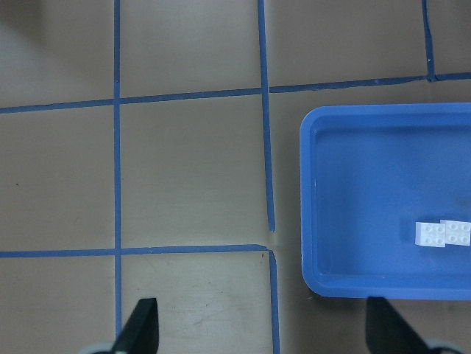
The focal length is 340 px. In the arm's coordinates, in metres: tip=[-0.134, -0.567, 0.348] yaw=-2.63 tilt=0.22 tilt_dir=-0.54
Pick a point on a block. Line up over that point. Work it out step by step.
Block: pixel (429, 234)
Spot straight below the gripper: (272, 236)
Offset right in the picture ~ 0.216 m
Offset up in the picture ~ 0.004 m
Picture right, in the arm's axes = (cos(yaw), sin(yaw)) = (cos(-2.63), sin(-2.63)) = (-0.872, -0.490)
Picture up, in the arm's axes = (-sin(yaw), cos(yaw)) = (0.490, -0.872)
Move = offset right * picture right + offset up * picture up = 0.216 * (-0.872, -0.490) + 0.004 * (0.490, -0.872) = (-0.186, -0.109) m
Goal = tip + move = (-0.134, -0.567) + (-0.186, -0.109) = (-0.320, -0.676) m
Distance to move = sqrt((-0.186)**2 + (-0.109)**2) = 0.216 m
Already lined up (within 0.02 m)? 0.216 >= 0.02, so no
